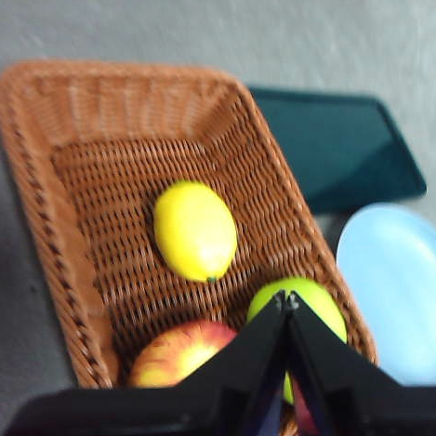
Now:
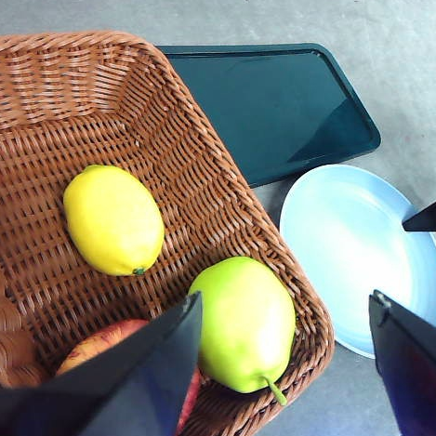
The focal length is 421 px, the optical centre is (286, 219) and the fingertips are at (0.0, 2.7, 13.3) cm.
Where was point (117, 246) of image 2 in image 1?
[198, 254]
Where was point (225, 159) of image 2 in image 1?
[293, 190]
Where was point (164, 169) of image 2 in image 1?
[235, 192]
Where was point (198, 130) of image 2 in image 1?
[272, 162]
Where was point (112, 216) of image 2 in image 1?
[198, 227]
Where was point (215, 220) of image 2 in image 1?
[276, 243]
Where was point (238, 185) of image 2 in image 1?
[302, 214]
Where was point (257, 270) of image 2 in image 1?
[317, 291]
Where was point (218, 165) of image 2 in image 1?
[287, 194]
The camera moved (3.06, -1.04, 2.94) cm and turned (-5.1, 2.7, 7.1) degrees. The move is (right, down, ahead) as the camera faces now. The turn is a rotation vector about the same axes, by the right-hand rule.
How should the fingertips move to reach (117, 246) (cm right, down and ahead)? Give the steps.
Match in image 1: (198, 254)
Lens distortion: small
With the camera's turn undone = (198, 254) rotated by (5.1, -2.7, -7.1) degrees = (180, 229)
Shift in x = 180 - 117 = 63 px
Pixels from centre = 180 - 286 = -106 px
Depth = (focal length * move right - pixels from centre * move ahead) / shift = (421 * 3.06 - (-106) * 2.94) / 63 = (1288.26 - (-311.64)) / 63 = 1599.9 / 63 = 25.4 cm
Right of the camera = (x - centre x) * depth / focal length = (117 - 286) * 25.4 / 421 = -10.2 cm
Down from the camera = (y - centre y) * depth / focal length = (246 - 219) * 25.4 / 421 = 1.6 cm
Offset = (right, down, depth) - fingertips = (-10.2, 1.6, 25.4) - (0.0, 2.7, 13.3) = (-10.2, -1.1, 12.1) cm
Would the fingertips close on that exact spot? no
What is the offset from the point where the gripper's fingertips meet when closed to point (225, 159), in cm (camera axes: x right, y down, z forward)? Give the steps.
Match in image 1: (293, 190)
Lens distortion: small
With the camera's turn undone = (293, 190) rotated by (5.1, -2.7, -7.1) degrees = (267, 153)
Shift in x = 267 - 225 = 42 px
Pixels from centre = 267 - 286 = -19 px
Depth = (focal length * move right - pixels from centre * move ahead) / shift = (421 * 3.06 - (-19) * 2.94) / 42 = (1288.26 - (-55.86)) / 42 = 1344.12 / 42 = 32.0 cm
Right of the camera = (x - centre x) * depth / focal length = (225 - 286) * 32.0 / 421 = -4.6 cm
Down from the camera = (y - centre y) * depth / focal length = (159 - 219) * 32.0 / 421 = -4.6 cm
Offset = (right, down, depth) - fingertips = (-4.6, -4.6, 32.0) - (0.0, 2.7, 13.3) = (-4.6, -7.3, 18.7) cm
Would the fingertips close on that exact spot? no
